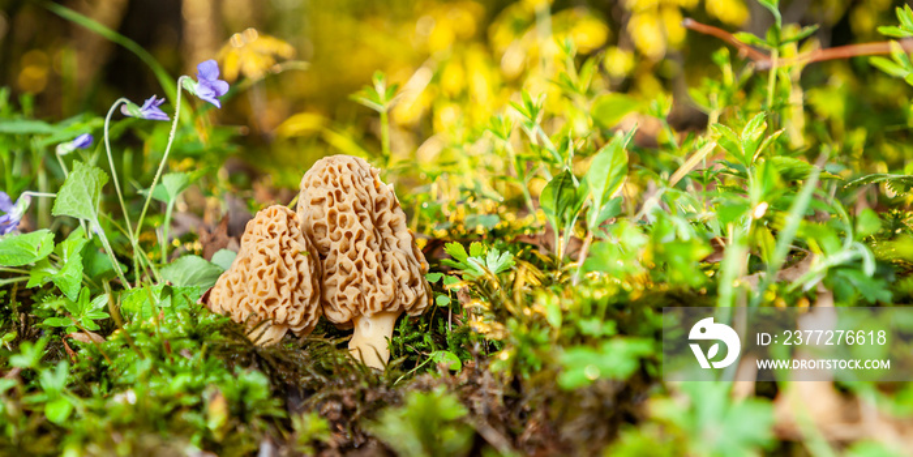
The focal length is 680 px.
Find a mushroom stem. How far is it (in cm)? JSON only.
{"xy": [373, 338], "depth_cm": 26.3}
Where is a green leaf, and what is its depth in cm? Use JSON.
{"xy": [603, 362], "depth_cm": 17.4}
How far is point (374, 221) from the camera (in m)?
0.265
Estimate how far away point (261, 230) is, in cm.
25.0
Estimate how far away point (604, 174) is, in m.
0.235
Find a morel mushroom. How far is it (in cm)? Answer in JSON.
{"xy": [363, 252], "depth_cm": 25.5}
